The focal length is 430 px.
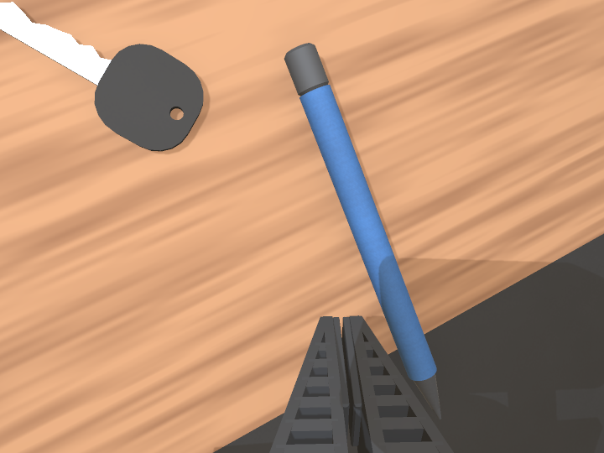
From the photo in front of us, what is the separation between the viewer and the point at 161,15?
0.127 meters

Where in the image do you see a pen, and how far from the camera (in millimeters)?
(362, 217), 136 millimeters

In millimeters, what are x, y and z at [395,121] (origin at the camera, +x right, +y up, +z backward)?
(32, 36, -147)

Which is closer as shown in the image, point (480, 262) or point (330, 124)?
point (330, 124)

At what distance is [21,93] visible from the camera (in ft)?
0.395

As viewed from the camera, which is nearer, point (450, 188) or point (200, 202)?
point (200, 202)

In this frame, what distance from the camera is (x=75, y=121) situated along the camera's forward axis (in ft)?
0.407

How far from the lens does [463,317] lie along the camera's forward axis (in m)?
0.160

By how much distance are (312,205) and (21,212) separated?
0.284 ft

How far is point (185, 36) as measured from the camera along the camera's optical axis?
5.09 inches

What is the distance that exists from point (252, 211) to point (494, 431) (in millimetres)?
128

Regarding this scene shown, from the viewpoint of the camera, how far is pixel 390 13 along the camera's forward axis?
14.4 cm

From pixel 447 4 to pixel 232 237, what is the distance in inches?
4.31

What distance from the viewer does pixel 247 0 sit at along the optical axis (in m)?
0.133

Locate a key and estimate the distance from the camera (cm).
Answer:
(122, 82), 12.3 cm

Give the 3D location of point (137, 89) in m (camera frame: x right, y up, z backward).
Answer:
(-0.048, 0.040, -0.124)

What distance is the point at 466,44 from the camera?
0.151 meters

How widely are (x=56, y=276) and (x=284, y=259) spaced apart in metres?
0.069
